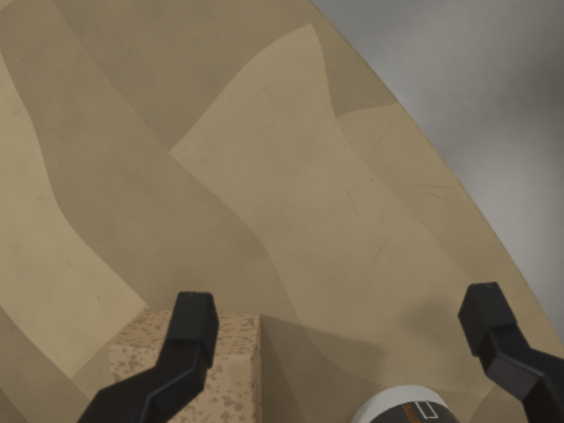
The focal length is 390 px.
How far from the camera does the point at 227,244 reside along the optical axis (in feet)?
0.51

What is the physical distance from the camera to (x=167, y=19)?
0.493 ft

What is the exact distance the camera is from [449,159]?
2.868 ft

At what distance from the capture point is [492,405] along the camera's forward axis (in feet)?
0.53

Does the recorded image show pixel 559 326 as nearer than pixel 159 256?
No

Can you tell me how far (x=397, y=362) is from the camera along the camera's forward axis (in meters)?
0.16

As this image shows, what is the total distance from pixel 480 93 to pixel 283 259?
0.92 m

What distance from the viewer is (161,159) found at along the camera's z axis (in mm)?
154

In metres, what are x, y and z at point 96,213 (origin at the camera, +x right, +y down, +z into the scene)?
(-0.080, 0.001, 0.156)

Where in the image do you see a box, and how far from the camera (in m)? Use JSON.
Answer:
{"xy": [223, 401], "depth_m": 0.117}

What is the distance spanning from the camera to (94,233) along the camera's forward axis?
0.512ft

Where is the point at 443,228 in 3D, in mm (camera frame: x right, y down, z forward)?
(68, 8, 156)

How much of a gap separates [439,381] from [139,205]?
15.5 cm

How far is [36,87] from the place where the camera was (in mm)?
152

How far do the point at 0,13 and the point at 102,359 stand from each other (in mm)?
182

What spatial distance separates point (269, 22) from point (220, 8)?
23 mm
